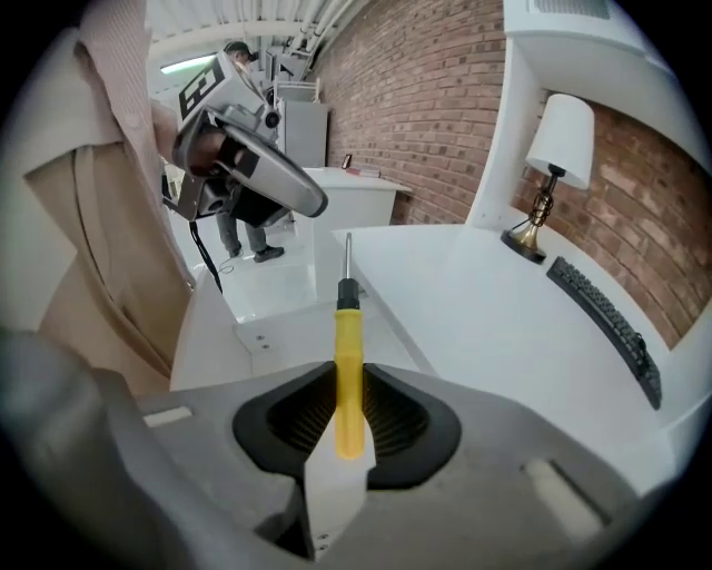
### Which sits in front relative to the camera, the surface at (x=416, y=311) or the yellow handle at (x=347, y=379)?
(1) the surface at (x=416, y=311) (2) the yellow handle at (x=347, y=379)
(2)

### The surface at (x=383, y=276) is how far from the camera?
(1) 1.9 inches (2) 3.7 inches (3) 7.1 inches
(3)

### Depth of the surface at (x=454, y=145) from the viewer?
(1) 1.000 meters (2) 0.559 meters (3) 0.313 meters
(2)

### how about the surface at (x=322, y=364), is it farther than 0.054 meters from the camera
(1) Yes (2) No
(1)

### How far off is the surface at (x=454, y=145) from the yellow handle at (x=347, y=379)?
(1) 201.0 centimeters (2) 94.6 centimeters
(2)

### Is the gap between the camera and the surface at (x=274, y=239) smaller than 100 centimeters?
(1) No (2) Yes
(1)

